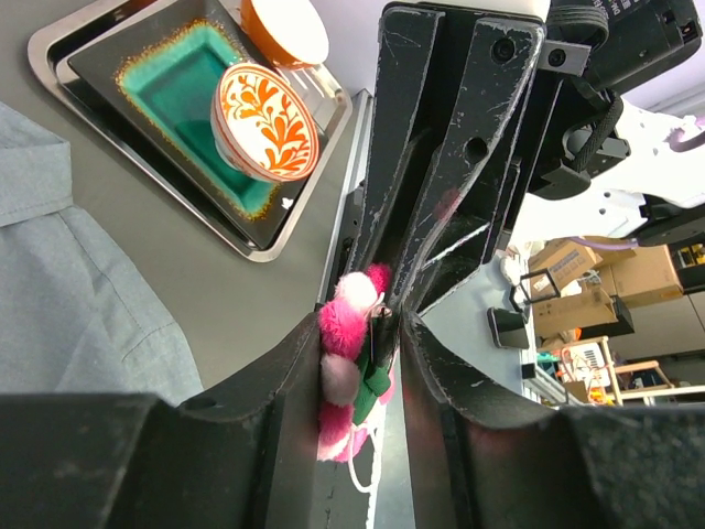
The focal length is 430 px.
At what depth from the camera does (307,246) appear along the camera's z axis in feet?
1.609

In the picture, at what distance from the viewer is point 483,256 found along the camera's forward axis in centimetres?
19.5

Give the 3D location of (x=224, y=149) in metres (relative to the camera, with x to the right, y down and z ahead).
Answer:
(-0.119, -0.102, 0.380)

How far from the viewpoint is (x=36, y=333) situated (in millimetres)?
266

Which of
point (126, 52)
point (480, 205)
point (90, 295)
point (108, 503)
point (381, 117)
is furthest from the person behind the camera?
point (126, 52)

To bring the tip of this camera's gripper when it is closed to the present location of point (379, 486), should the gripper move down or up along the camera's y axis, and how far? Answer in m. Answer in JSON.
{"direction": "down", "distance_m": 0.218}

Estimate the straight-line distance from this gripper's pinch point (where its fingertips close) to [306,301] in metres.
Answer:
0.321

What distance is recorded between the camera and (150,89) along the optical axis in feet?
1.226

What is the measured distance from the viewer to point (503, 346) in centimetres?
77.5

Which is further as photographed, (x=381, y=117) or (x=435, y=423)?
(x=381, y=117)

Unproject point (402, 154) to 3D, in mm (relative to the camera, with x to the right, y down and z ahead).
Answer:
(16, -39, 152)

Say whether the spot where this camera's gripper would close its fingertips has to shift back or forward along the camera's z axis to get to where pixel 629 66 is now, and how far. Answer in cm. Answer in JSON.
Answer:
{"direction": "forward", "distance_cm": 5.0}

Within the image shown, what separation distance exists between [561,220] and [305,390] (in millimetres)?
406

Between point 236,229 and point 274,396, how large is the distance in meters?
0.350

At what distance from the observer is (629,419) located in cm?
3.3

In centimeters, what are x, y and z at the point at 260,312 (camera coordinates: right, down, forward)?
(-9.4, 4.5, 41.3)

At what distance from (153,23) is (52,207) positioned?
0.667 ft

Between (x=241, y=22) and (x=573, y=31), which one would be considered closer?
(x=573, y=31)

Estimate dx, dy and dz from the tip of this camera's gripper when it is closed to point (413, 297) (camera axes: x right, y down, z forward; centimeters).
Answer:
(2.1, -0.7, 2.2)

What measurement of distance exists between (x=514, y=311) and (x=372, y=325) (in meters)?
0.806

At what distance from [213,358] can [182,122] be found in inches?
8.49

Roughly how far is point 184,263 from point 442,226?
0.920ft

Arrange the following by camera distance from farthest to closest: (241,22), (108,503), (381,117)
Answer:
(241,22) → (381,117) → (108,503)

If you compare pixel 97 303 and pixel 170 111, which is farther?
pixel 170 111

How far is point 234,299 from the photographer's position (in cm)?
39.4

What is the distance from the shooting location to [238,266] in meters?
0.409

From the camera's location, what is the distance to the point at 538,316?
301.9 centimetres
